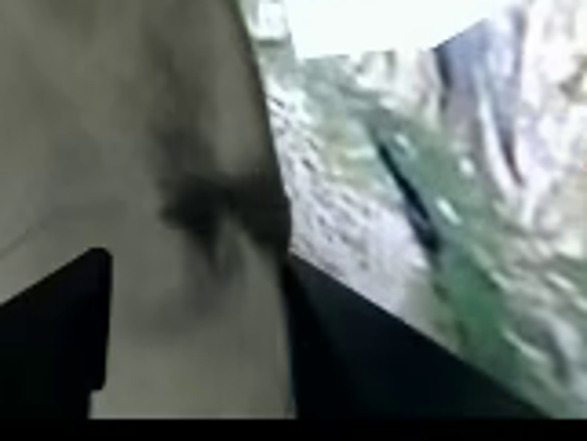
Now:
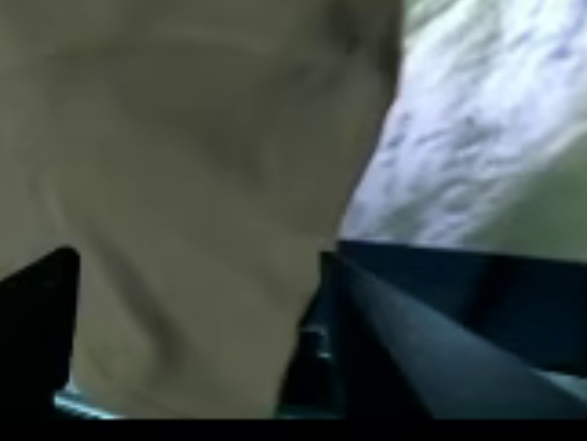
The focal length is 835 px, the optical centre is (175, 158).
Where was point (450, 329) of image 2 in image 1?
on the gripper
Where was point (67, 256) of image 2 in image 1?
on the gripper
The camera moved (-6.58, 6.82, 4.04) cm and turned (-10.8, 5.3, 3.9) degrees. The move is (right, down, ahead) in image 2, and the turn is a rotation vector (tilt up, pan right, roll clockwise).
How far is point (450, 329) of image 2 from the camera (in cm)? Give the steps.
Match in image 1: it moves with the camera, so can't triangulate
Depth by eye ≈ 15.1 cm
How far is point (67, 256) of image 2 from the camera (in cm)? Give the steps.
Match in image 1: it moves with the camera, so can't triangulate
Depth by eye ≈ 18.7 cm
